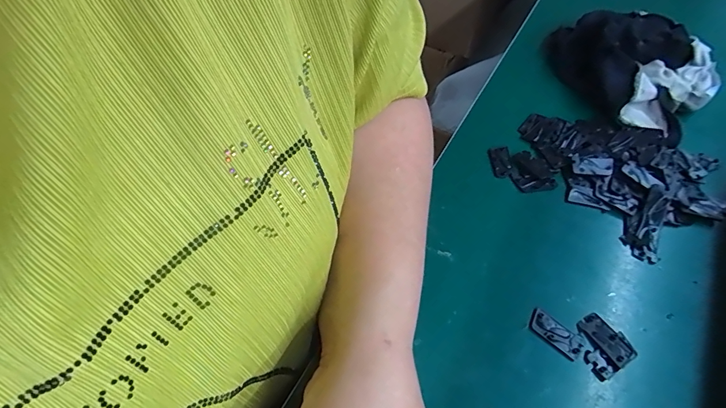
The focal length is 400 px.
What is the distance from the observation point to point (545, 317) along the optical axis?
0.891ft

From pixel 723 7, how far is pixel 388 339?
2.492 feet

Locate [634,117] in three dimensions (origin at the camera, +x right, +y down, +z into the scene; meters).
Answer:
(0.253, -0.080, 0.377)

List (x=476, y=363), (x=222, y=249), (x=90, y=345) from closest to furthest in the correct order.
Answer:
(x=90, y=345) → (x=222, y=249) → (x=476, y=363)

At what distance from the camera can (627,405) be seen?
24.6 centimetres

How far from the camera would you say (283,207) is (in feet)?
0.576

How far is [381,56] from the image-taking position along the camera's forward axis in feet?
0.730

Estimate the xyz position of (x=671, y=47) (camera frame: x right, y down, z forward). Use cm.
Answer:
(30.7, -15.5, 40.1)

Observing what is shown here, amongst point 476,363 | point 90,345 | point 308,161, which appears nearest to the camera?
point 90,345

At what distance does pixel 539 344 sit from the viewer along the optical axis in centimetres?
26.3

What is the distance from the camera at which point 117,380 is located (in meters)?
0.139

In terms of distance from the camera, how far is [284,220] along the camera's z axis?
176mm

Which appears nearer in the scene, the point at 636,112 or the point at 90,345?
the point at 90,345

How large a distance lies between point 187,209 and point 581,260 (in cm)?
27.4

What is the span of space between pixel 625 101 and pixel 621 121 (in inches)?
0.72

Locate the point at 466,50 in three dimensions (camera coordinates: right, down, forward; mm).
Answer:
(264, -392, 1032)

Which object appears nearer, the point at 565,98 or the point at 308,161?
the point at 308,161

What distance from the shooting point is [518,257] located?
295 mm

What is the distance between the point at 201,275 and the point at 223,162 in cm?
4.6

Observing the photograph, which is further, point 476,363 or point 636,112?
point 636,112

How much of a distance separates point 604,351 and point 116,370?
0.270 m

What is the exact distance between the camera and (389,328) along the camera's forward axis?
18.7 centimetres

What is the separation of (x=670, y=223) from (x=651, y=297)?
7.3 cm
